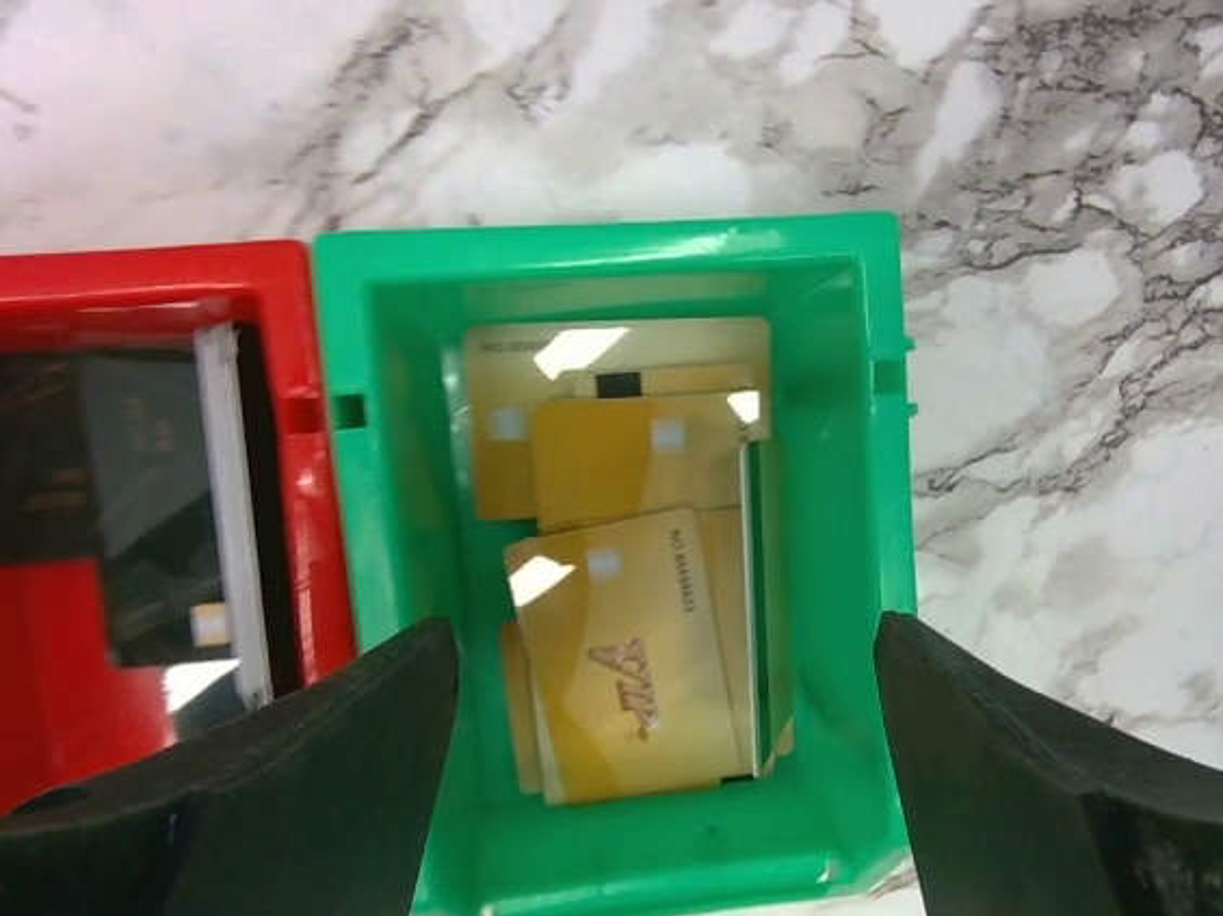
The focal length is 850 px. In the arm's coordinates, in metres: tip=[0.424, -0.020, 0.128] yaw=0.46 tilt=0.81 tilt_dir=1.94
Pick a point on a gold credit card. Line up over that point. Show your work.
Gold credit card: pixel (613, 596)
Spot straight below the gripper: (647, 574)
Error right in the picture ≈ -0.010 m
Error up in the picture ≈ -0.006 m
Picture right, in the arm's axes = (cos(yaw), sin(yaw)) = (cos(0.46), sin(0.46)) = (0.896, 0.444)
Picture up, in the arm's axes = (-sin(yaw), cos(yaw)) = (-0.444, 0.896)
Move = error right * picture right + error up * picture up = -0.010 * (0.896, 0.444) + (-0.006) * (-0.444, 0.896) = (-0.006, -0.010) m
Goal = tip + move = (0.424, -0.020) + (-0.006, -0.010) = (0.418, -0.030) m
Distance to move = sqrt((-0.006)^2 + (-0.010)^2) = 0.012 m
Lined up before the move (within 0.02 m)? 0.012 < 0.02, so yes
